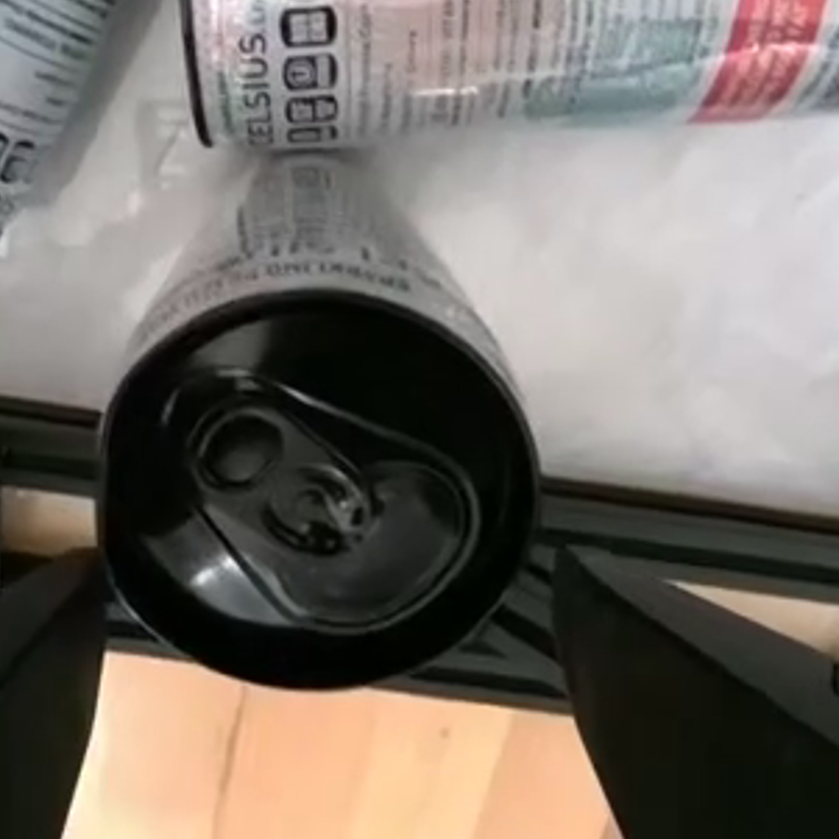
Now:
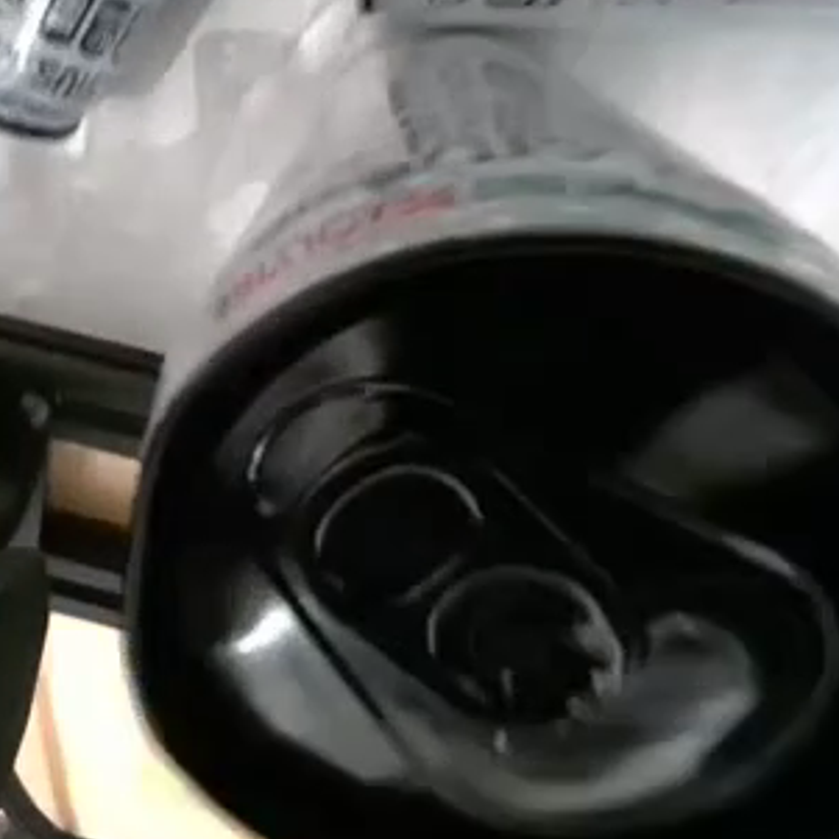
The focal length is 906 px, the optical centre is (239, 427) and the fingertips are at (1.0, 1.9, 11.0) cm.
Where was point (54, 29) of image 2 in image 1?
out of view
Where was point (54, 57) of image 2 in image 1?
out of view
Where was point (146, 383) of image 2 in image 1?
[79, 429]
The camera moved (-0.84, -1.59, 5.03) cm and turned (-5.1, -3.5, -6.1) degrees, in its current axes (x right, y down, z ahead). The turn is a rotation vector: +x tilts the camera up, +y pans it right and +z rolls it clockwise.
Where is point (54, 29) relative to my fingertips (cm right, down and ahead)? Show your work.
In image 1: out of view, so can't triangulate
Depth by eye ~ 14.4 cm
Right of the camera = (x - centre x) * depth / focal length = (54 - 239) * 14.4 / 906 = -2.9 cm
Down from the camera = (y - centre y) * depth / focal length = (29 - 427) * 14.4 / 906 = -6.3 cm
Offset = (right, down, depth) - fingertips = (-2.9, -6.3, 14.4) - (1.0, 1.9, 11.0) = (-3.9, -8.2, 3.4) cm
Is that point where the fingertips would close? no
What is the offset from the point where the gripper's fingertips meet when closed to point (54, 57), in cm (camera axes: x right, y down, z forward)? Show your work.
In image 1: out of view, so can't triangulate
Depth by eye ~ 14.7 cm
Right of the camera = (x - centre x) * depth / focal length = (54 - 239) * 14.7 / 906 = -3.0 cm
Down from the camera = (y - centre y) * depth / focal length = (57 - 427) * 14.7 / 906 = -6.0 cm
Offset = (right, down, depth) - fingertips = (-3.0, -6.0, 14.7) - (1.0, 1.9, 11.0) = (-4.0, -7.9, 3.7) cm
Is that point where the fingertips would close? no
